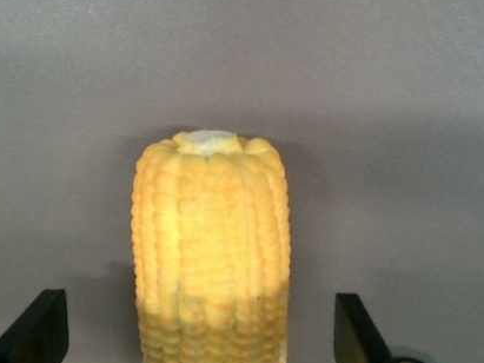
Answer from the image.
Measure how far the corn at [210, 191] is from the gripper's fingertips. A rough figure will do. Around 0.06 m.
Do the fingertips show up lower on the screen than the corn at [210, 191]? Yes.
